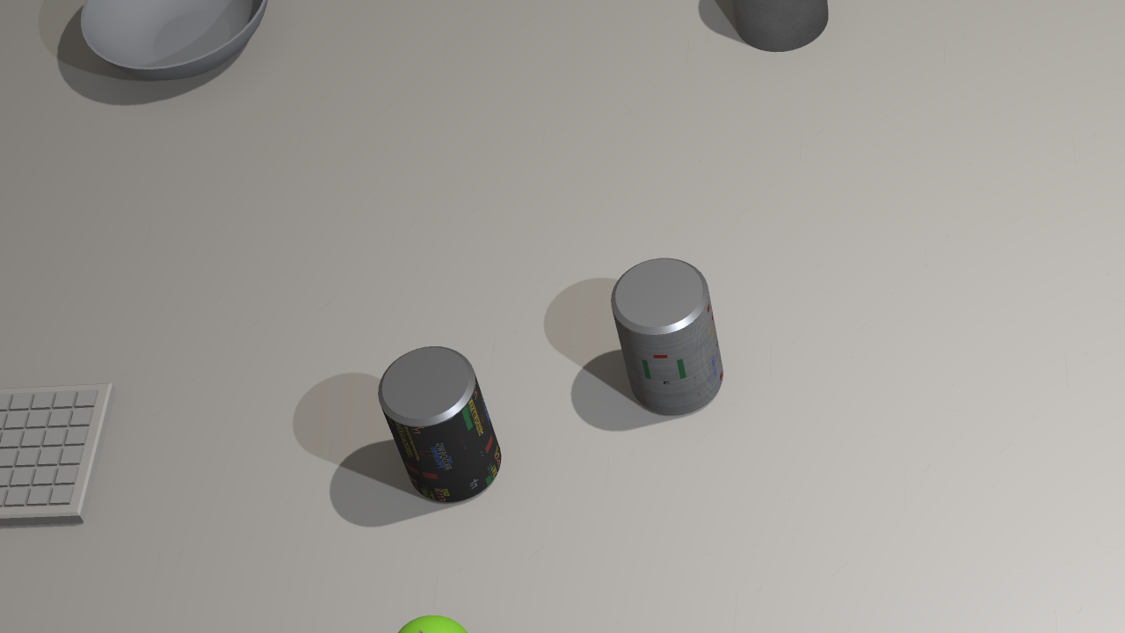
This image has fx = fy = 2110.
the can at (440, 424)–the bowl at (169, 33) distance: 65cm.
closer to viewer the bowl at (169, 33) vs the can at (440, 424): The can.
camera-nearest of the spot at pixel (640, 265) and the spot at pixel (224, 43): The spot at pixel (640, 265).
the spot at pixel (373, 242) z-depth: 181cm.
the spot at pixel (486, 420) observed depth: 160cm.
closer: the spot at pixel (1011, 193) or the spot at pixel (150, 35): The spot at pixel (1011, 193).
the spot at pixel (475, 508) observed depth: 162cm.
